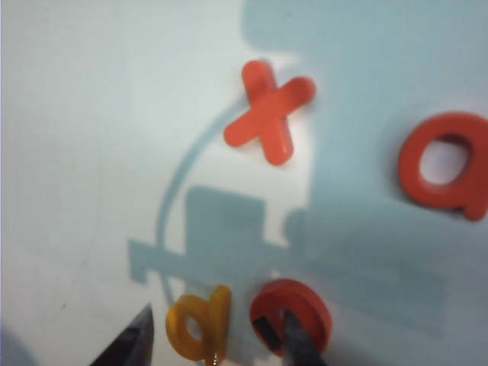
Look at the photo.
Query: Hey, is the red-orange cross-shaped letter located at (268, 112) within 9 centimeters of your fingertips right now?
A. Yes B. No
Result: A.
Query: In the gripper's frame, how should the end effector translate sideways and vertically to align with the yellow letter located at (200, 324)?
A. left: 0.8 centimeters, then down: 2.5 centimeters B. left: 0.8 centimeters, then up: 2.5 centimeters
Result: A.
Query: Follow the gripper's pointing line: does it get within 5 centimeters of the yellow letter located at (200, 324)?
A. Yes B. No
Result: A.
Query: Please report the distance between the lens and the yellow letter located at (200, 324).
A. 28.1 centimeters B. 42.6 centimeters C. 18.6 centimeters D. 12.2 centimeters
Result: D.
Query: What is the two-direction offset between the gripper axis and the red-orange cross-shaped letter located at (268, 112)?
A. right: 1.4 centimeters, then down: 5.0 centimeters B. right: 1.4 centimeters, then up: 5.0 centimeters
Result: B.
